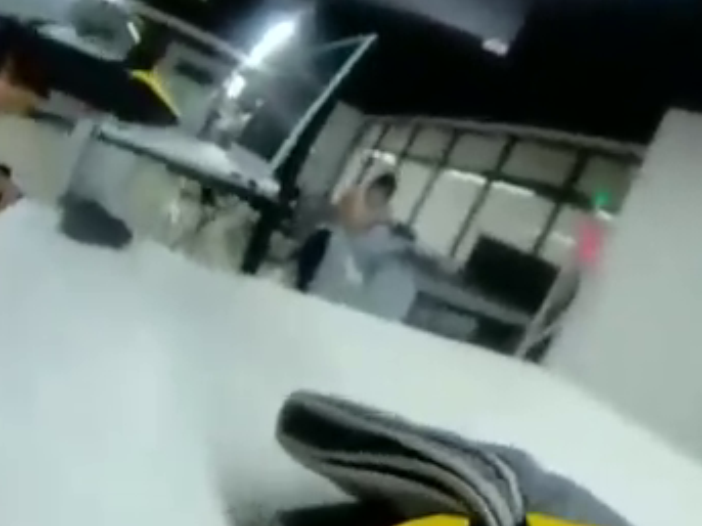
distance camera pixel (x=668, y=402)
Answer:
1.94m
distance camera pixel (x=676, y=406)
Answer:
1.89m
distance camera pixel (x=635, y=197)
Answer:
2.50m
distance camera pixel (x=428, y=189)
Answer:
5.30m
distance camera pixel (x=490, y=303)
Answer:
2.50m
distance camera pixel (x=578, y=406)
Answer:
0.72m
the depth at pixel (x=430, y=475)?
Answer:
0.12m
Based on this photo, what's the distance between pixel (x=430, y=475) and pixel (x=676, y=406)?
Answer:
2.66m
